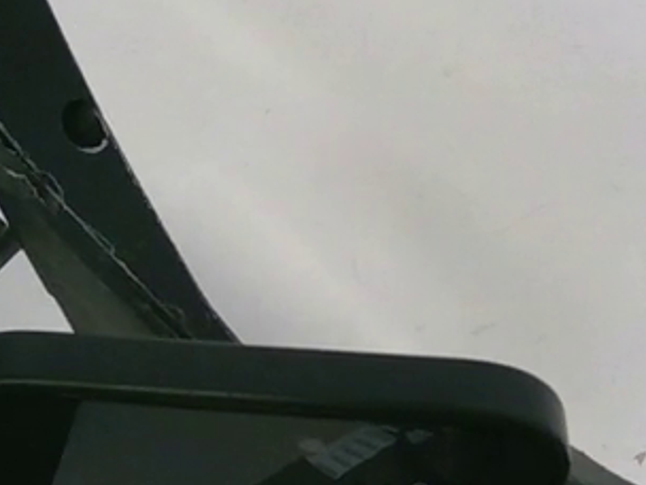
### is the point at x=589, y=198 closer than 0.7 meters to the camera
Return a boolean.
true

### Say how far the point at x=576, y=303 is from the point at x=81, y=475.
298 millimeters

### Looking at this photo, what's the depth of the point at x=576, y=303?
374 millimeters

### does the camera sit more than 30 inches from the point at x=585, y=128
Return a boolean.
false

